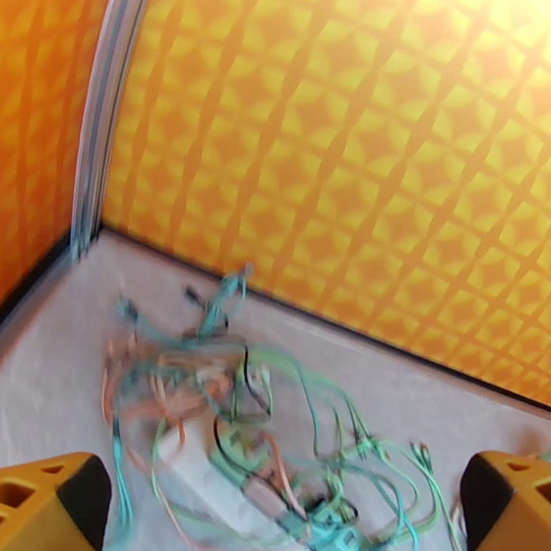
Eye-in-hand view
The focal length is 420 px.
If a vertical crop line were drawn between the teal plug at (326,523) and the strip at (203,460), which side, right or left, should you keep to retain the teal plug at (326,523)? Answer: right
Suppose this photo were printed on window glass so it reads correctly from indoors. Seen from outdoors, is the strip at (203,460) to the left or right of the teal plug at (326,523)? Answer: right
